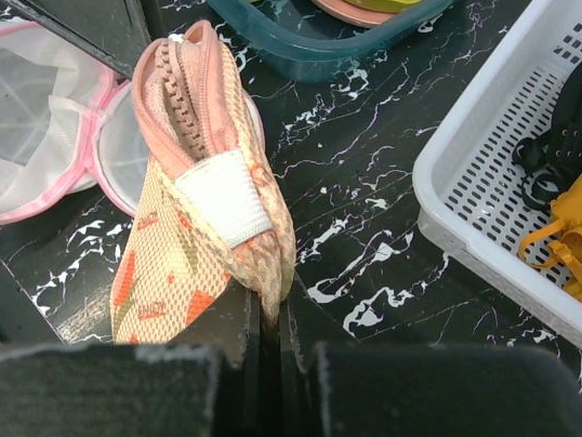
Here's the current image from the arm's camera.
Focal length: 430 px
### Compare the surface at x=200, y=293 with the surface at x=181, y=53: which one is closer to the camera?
the surface at x=181, y=53

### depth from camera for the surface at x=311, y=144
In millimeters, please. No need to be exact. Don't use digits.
four hundred twenty-two millimetres

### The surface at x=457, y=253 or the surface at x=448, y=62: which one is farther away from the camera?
the surface at x=448, y=62

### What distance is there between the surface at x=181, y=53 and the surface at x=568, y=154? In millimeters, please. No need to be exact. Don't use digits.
four hundred eight millimetres

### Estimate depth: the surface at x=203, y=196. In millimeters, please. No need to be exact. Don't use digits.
one hundred three millimetres

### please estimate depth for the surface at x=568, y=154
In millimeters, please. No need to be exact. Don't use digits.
four hundred eight millimetres

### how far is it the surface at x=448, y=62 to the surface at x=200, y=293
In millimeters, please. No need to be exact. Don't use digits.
four hundred twenty-nine millimetres

